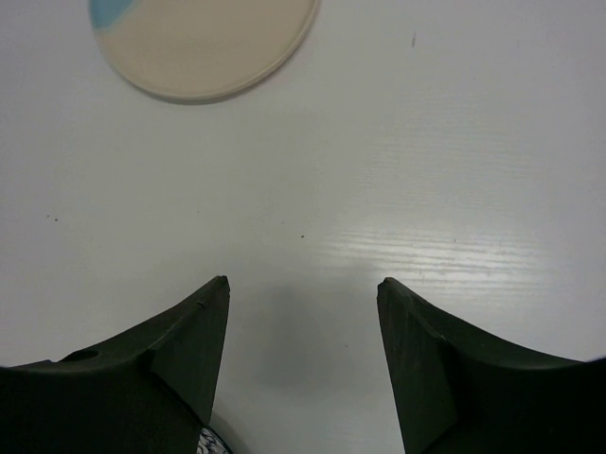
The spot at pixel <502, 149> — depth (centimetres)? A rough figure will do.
28 cm

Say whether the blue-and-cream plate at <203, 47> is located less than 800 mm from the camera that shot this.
yes

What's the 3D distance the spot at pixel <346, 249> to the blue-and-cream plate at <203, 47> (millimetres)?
211 mm

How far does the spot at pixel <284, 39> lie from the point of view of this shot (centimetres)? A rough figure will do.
31 cm

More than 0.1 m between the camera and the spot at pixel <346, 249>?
yes

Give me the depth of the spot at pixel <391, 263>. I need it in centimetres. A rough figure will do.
28 cm

